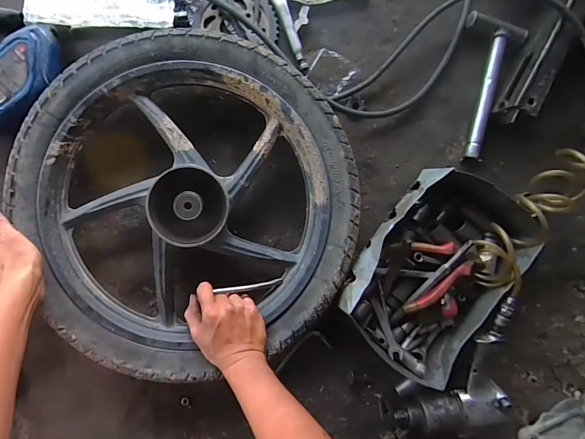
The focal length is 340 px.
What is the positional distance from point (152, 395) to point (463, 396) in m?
0.530

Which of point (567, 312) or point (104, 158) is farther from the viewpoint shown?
point (567, 312)

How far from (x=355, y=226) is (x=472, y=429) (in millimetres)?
392

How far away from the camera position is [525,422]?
2.311ft

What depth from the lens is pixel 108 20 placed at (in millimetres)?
540

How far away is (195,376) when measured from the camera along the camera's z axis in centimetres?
54.1

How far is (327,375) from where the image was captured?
64.4cm

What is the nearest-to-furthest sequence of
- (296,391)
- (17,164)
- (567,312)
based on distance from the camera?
(17,164)
(296,391)
(567,312)

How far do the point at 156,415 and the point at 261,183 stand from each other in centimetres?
44.5

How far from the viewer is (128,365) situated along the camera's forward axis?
52.1 cm

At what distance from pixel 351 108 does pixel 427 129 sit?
0.153m

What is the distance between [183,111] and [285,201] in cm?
24.4

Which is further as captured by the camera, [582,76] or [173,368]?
[582,76]

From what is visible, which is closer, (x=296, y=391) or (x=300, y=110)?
(x=300, y=110)

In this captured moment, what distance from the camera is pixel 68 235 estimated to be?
0.517 m

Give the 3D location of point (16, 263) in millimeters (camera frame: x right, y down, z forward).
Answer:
(-383, 61, 443)

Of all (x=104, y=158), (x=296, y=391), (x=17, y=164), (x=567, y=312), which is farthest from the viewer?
(x=567, y=312)

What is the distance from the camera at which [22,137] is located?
0.470 metres

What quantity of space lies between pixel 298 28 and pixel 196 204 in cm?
37.6

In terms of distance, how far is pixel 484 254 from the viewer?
623 millimetres

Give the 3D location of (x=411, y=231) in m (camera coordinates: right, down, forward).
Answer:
(0.205, 0.018, 0.631)

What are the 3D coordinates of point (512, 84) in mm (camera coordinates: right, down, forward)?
(398, -250, 655)

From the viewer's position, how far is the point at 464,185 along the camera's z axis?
61.5 cm
